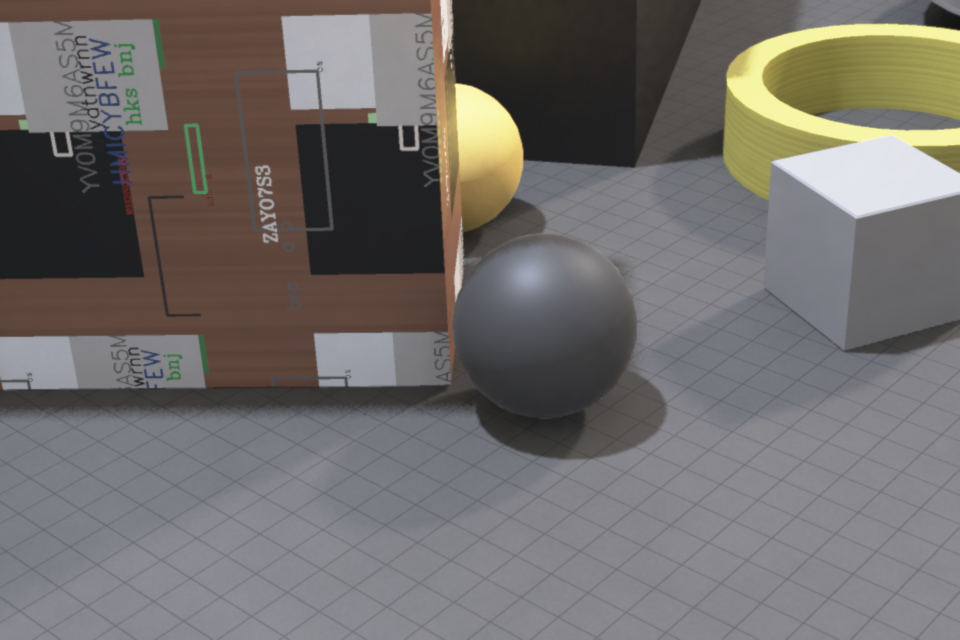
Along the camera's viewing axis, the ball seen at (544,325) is 12.4 in out.
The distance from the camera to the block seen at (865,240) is 13.6 in.
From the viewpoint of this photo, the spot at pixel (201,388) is 14.0 in away.
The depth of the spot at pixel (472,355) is 12.8 in.
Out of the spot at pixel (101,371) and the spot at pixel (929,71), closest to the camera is the spot at pixel (101,371).
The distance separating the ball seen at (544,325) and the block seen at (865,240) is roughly 3.2 in.
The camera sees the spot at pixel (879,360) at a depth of 14.0 in.
